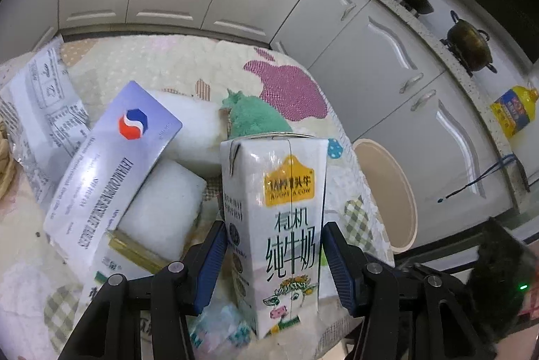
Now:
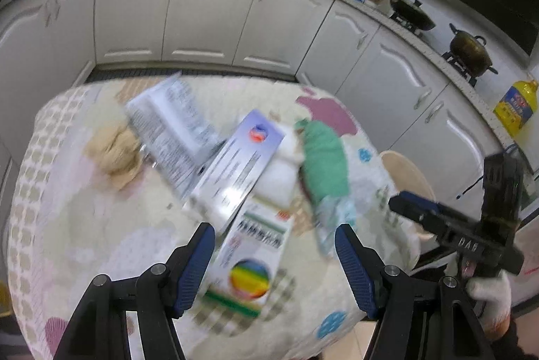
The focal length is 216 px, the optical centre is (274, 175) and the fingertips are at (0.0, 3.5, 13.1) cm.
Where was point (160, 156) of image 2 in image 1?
[24, 162]
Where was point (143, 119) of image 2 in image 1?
[8, 109]
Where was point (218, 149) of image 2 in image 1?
[73, 155]
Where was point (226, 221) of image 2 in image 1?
[86, 271]
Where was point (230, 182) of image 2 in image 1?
[86, 212]
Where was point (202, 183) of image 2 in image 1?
[51, 211]
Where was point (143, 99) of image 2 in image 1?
[11, 80]
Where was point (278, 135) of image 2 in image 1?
[171, 123]
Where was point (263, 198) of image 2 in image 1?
[129, 241]
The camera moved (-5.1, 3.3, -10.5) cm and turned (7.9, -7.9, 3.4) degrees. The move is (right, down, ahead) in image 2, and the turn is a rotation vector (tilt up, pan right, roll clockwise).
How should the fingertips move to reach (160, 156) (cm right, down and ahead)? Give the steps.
In image 1: (24, 162)
Lens distortion: too large to triangulate
Depth ≈ 20.0 cm
Right of the camera ≈ -11.8 cm
Down from the camera ≈ -2.0 cm
From the fingertips = (right, down, depth) - fingertips = (-11.8, -2.0, 20.0) - (0.0, 3.5, 13.1) = (-11.8, -5.5, 6.9) cm
Would the fingertips close on that exact spot? no
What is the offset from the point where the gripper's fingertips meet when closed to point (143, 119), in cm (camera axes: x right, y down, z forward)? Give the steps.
In image 1: (8, 109)
Lens distortion: too large to triangulate
Depth ≈ 18.5 cm
Right of the camera ≈ -13.3 cm
Down from the camera ≈ -5.7 cm
From the fingertips = (right, down, depth) - fingertips = (-13.3, -5.7, 18.5) - (0.0, 3.5, 13.1) = (-13.3, -9.2, 5.4) cm
Would the fingertips close on that exact spot? no
